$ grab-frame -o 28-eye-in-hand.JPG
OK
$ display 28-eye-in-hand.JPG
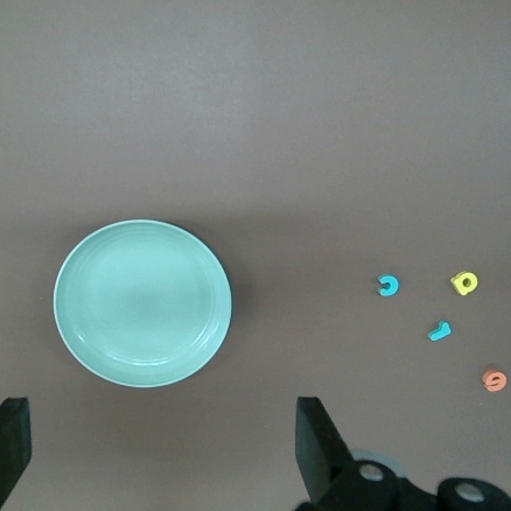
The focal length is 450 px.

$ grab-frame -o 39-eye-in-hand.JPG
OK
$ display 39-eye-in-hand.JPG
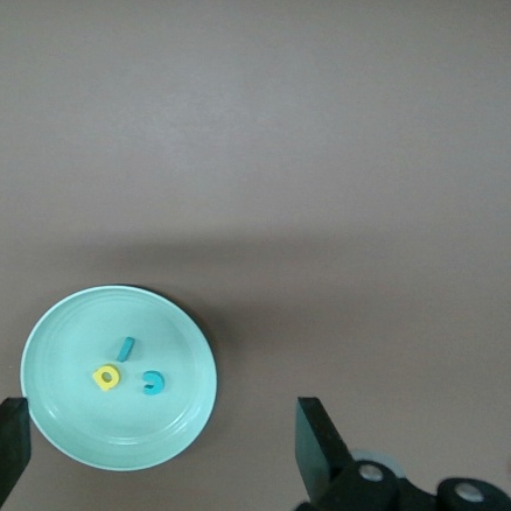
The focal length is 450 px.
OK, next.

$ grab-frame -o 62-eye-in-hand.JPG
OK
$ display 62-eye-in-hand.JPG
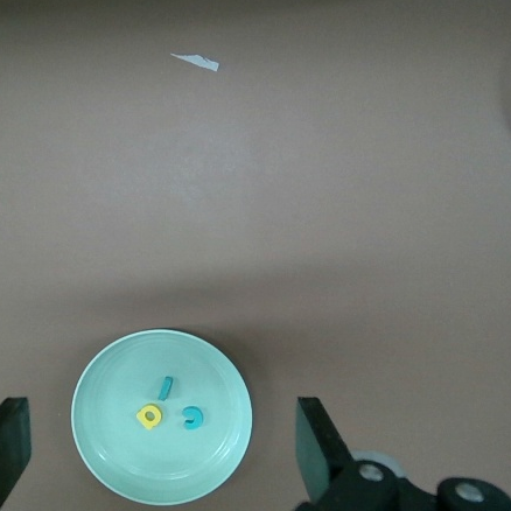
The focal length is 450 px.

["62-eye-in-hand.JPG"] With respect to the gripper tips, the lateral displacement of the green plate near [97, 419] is 98 millimetres left.
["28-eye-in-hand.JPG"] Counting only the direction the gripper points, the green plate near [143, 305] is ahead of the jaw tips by 358 millimetres.
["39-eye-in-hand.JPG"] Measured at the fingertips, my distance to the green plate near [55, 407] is 359 millimetres.
